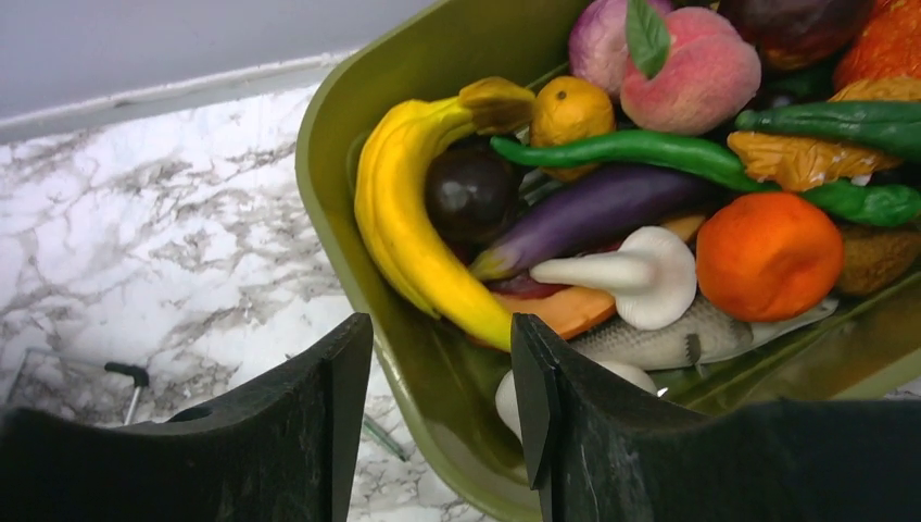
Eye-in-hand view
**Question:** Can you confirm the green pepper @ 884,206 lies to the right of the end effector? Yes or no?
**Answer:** yes

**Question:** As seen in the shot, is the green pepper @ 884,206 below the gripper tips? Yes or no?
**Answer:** No.

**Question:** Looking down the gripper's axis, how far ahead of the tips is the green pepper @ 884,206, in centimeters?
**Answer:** Close to 10.2 cm.

